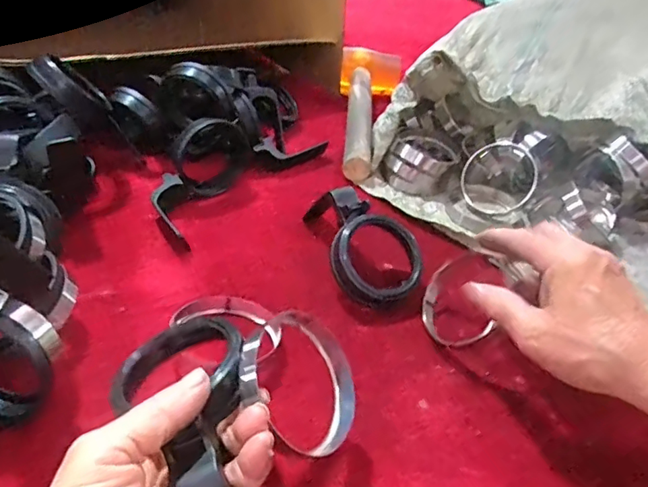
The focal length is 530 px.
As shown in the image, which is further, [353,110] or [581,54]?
[581,54]

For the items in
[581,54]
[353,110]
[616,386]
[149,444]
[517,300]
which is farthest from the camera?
[581,54]

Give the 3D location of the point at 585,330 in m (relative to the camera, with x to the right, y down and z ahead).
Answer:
(0.135, 0.045, 0.272)

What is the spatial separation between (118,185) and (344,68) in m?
0.399

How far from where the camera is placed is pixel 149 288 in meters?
0.396

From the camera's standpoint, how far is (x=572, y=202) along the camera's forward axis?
472mm

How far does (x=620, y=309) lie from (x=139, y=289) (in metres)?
0.317

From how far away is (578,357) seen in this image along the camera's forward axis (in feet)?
0.880

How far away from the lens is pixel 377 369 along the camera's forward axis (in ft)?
1.159

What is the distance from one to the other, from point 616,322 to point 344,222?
203 mm

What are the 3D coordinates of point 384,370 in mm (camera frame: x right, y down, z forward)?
(41, 85, 354)

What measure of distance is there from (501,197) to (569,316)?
28.4cm

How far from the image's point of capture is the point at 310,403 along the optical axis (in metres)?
0.327

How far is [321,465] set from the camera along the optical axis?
0.962ft

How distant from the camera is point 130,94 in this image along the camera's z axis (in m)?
0.509

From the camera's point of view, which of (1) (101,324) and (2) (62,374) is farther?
(1) (101,324)

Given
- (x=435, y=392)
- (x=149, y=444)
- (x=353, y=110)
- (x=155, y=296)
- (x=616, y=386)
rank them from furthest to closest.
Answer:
(x=353, y=110) > (x=155, y=296) > (x=435, y=392) > (x=616, y=386) > (x=149, y=444)

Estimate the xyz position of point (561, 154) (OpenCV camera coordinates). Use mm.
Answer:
(245, -92, 541)

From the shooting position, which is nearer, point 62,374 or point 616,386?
point 616,386

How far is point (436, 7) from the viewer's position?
144.2cm

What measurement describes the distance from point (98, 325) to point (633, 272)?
0.432m

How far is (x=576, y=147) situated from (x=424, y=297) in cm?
28.7

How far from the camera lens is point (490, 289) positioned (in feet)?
1.066
